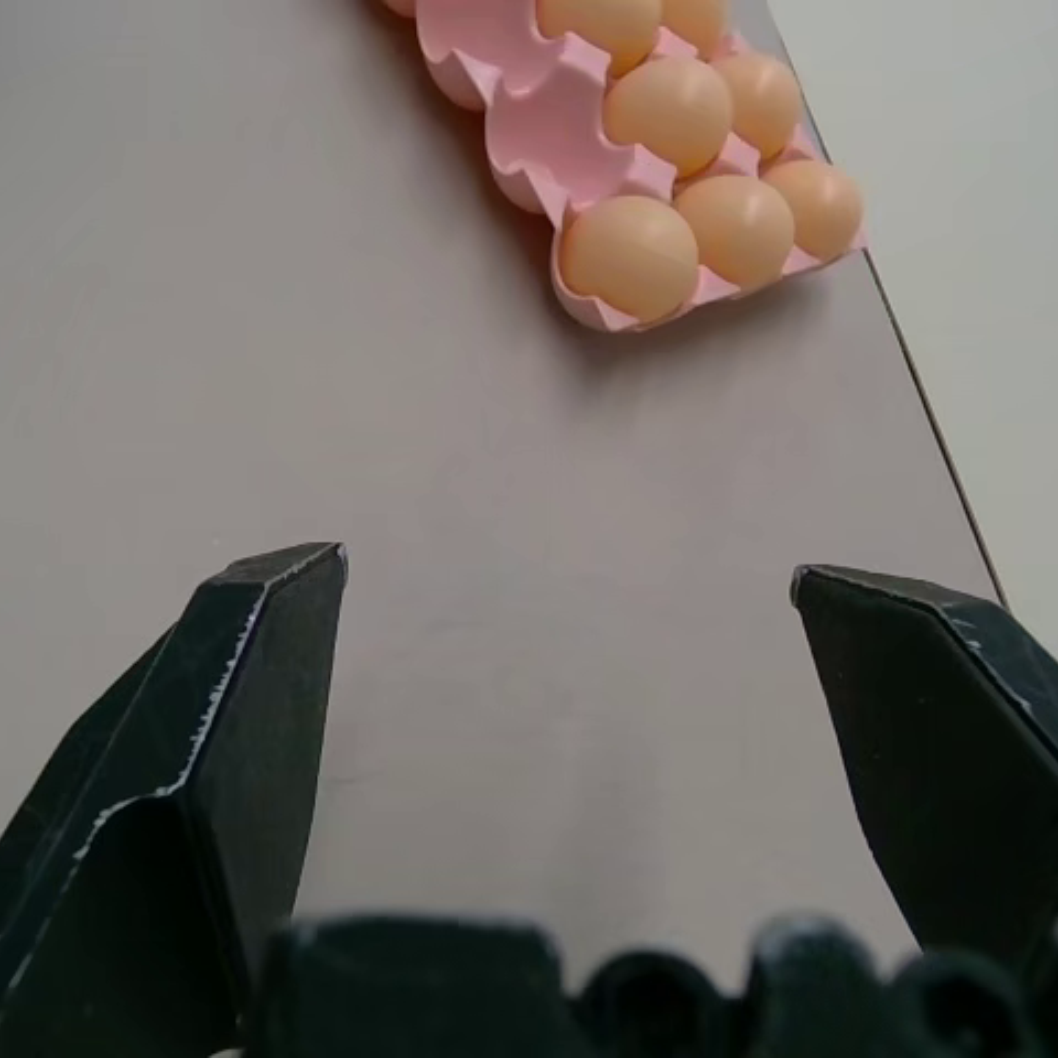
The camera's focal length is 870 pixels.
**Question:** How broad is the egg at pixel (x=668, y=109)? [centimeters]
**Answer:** Something like 4.0cm.

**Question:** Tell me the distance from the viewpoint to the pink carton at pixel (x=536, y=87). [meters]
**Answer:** About 0.270m from the camera.

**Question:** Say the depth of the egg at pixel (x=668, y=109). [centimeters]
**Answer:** About 27.8cm from the camera.

